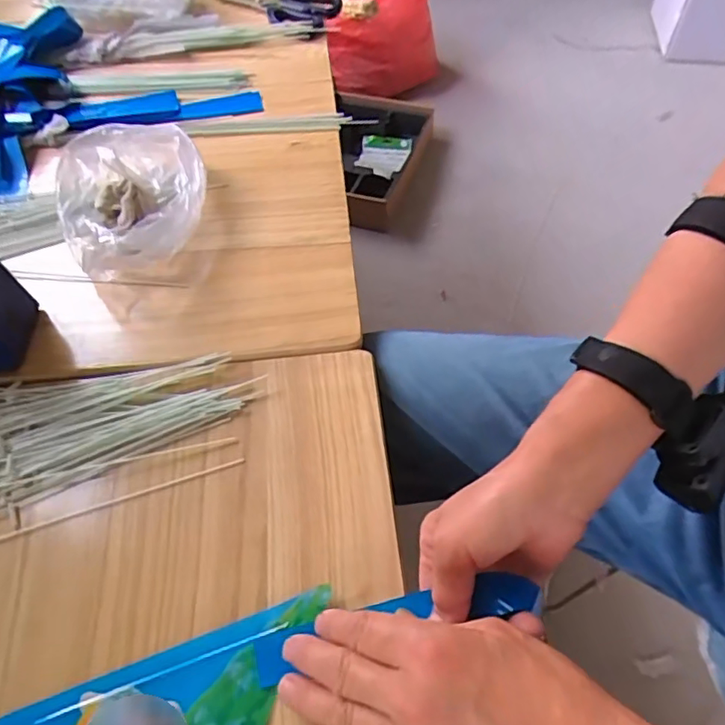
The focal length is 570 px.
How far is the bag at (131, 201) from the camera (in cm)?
52.6
